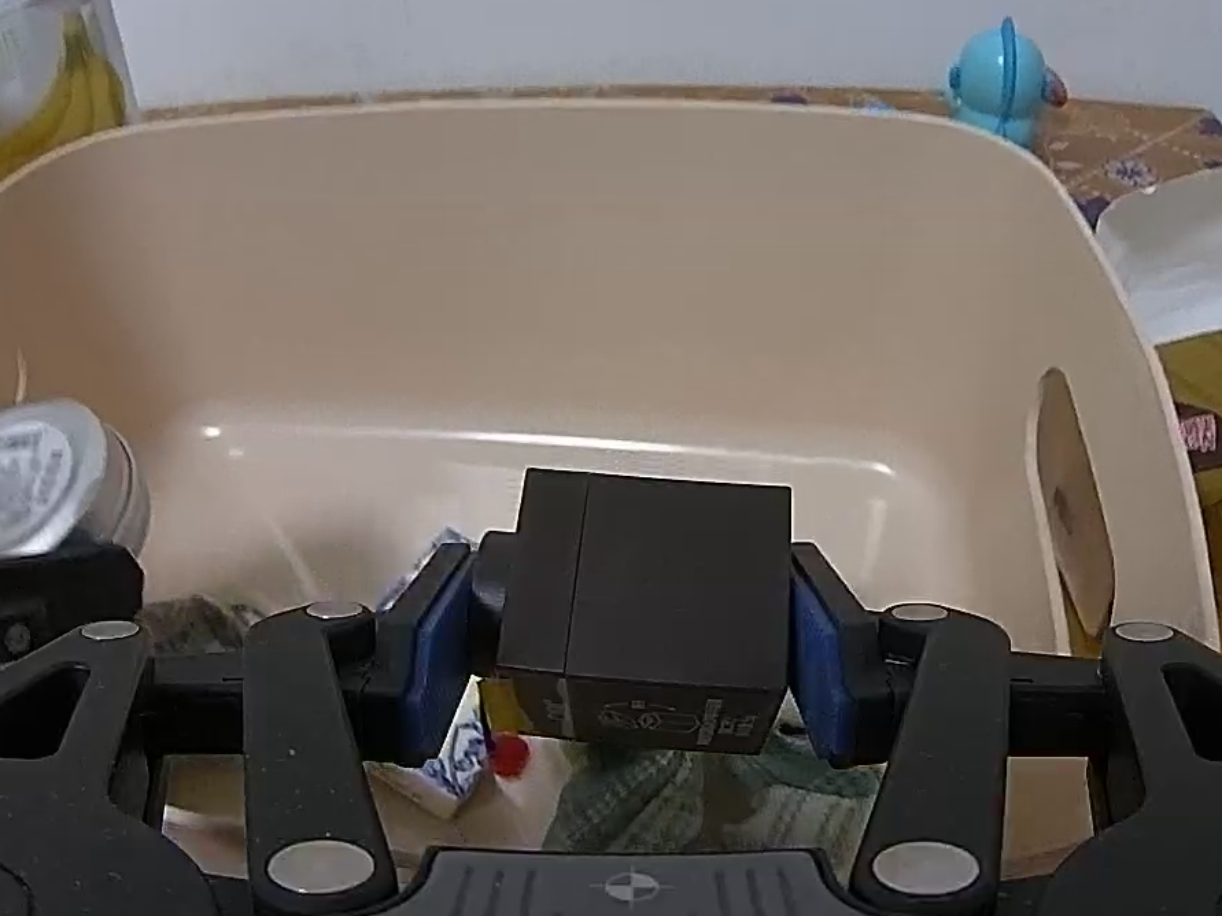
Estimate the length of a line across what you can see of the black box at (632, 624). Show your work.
Physical size: about 3.5 cm
Endpoints: (624, 746), (643, 478)
Size in pixels = sqrt((643 - 624)^2 + (746 - 478)^2) = 269 px
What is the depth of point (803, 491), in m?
0.304
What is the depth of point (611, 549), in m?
0.128
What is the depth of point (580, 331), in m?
0.305
